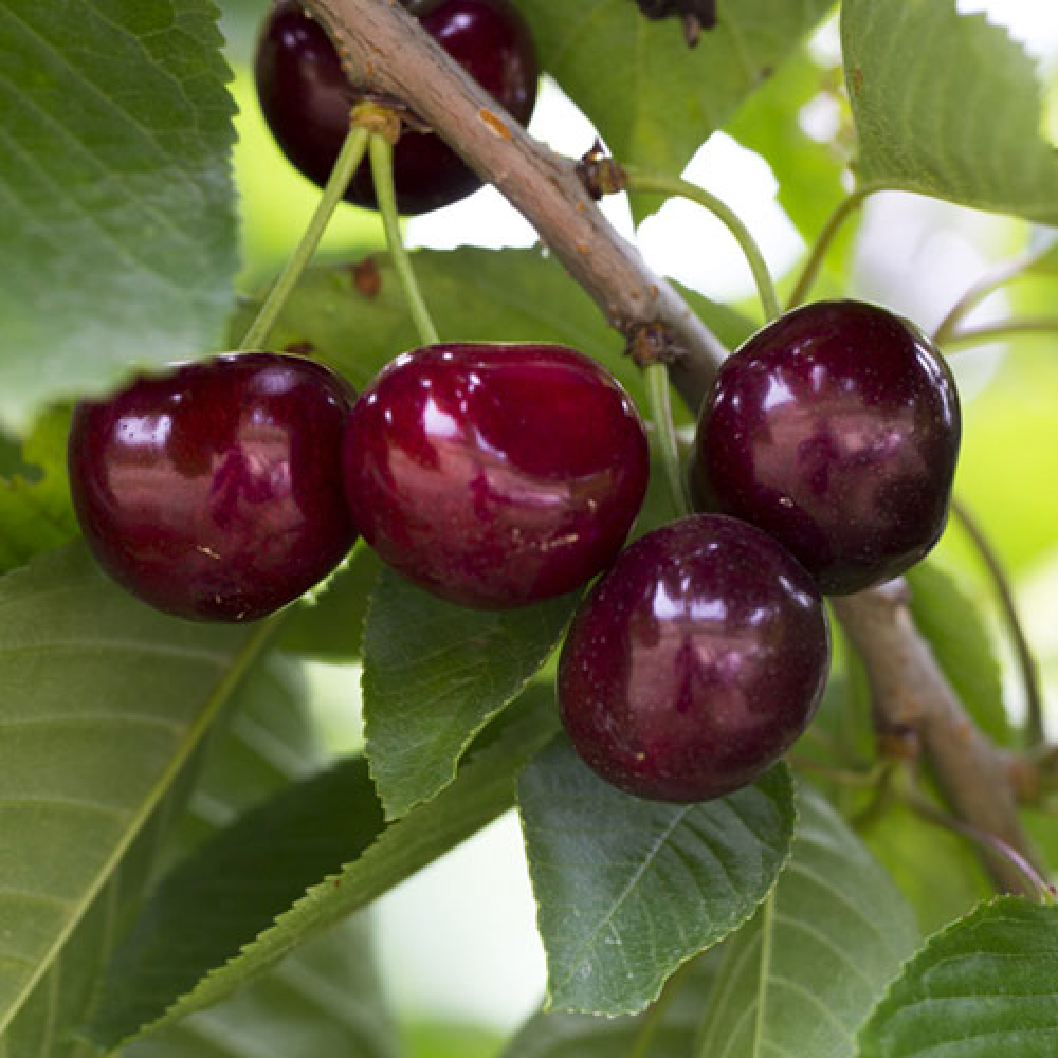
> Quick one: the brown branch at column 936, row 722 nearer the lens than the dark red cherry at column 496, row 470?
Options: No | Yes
No
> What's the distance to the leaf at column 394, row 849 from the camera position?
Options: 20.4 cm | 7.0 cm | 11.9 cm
20.4 cm
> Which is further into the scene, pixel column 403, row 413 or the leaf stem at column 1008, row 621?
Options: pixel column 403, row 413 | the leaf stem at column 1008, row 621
the leaf stem at column 1008, row 621
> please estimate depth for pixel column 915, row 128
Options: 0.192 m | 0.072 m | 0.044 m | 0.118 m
0.192 m
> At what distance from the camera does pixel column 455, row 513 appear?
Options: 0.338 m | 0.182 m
0.182 m
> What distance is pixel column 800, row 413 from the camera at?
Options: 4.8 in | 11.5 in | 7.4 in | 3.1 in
7.4 in
